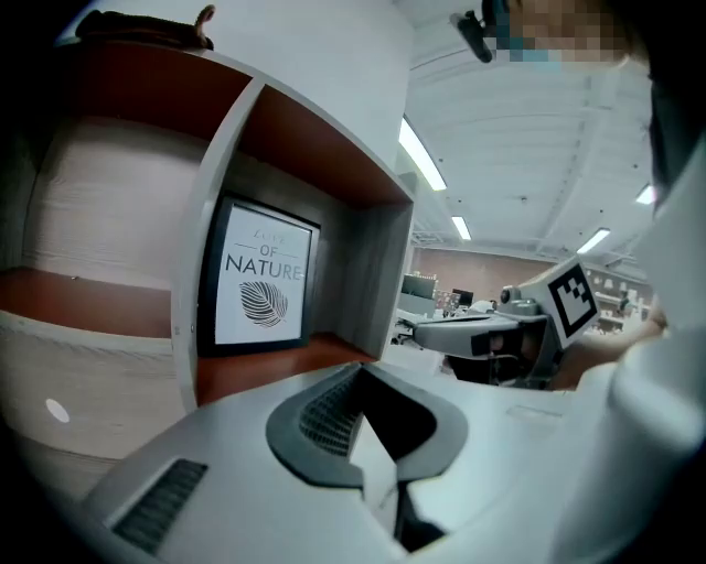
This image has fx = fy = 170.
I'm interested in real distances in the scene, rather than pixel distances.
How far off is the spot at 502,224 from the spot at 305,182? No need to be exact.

Around 415cm.

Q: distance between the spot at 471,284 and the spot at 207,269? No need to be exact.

Around 518cm.

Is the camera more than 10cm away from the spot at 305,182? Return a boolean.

True

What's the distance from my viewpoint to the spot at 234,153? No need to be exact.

Around 16cm.

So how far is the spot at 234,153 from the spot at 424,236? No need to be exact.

Around 473cm.

